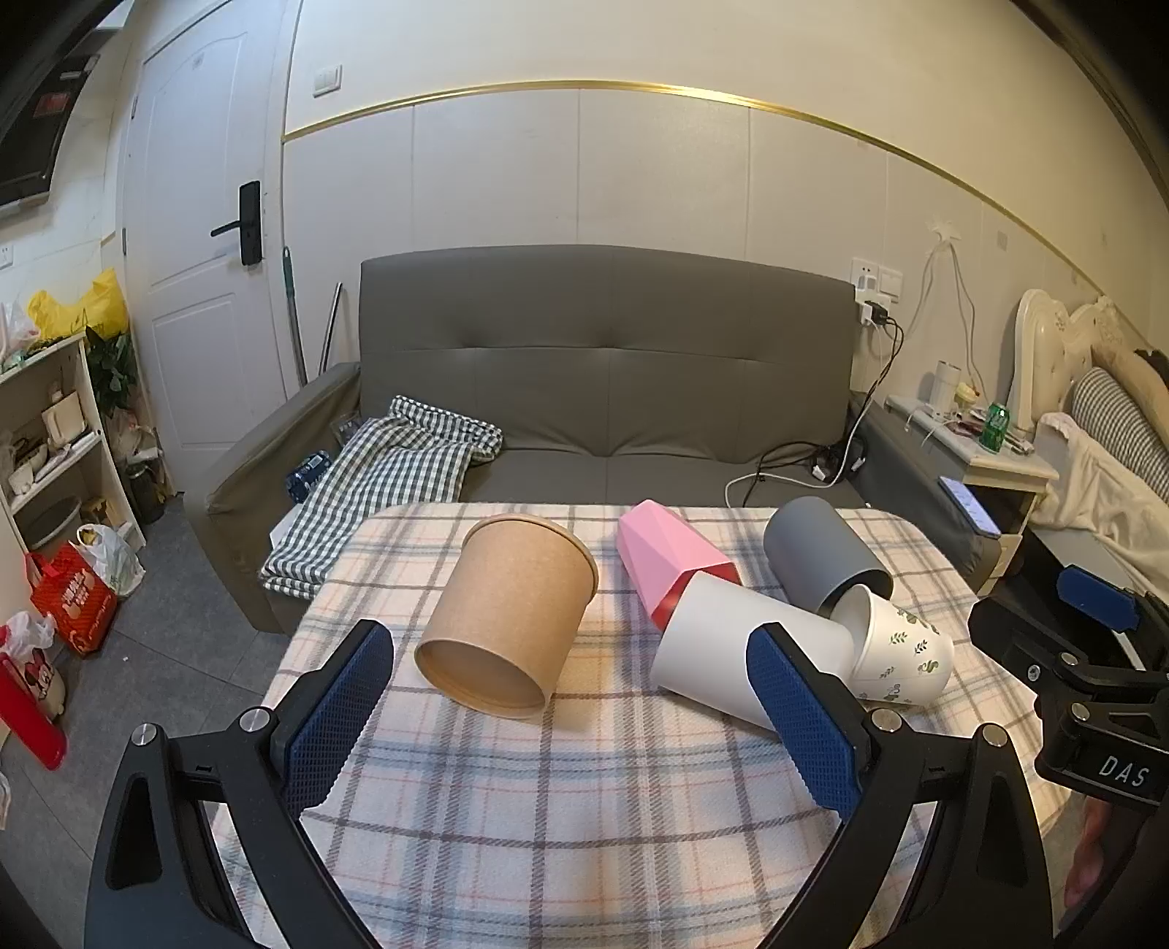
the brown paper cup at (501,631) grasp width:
0.071m.
